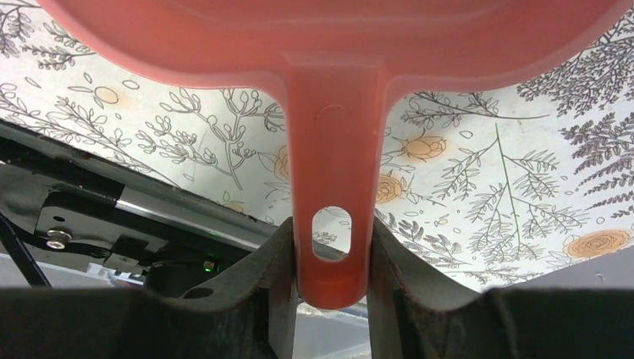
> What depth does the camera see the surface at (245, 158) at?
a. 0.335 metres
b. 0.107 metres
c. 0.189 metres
c
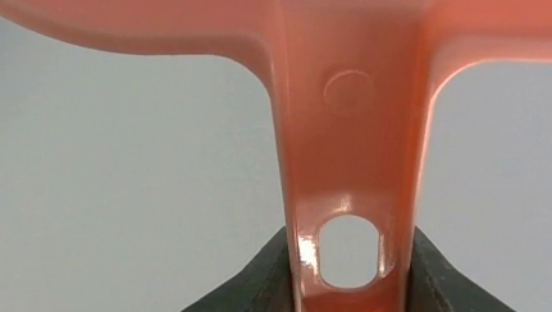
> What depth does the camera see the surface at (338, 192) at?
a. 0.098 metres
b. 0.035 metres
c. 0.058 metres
a
